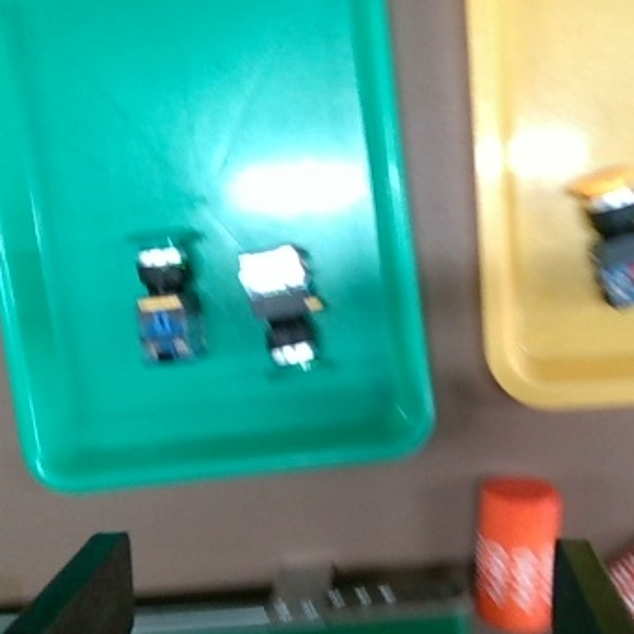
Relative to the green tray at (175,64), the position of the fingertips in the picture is lower.
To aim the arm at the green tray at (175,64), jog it 121 millimeters to the left and 167 millimeters up.
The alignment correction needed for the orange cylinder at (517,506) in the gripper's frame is 85 millimeters to the right and 97 millimeters down.
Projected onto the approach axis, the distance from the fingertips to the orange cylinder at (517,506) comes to 255 millimeters.
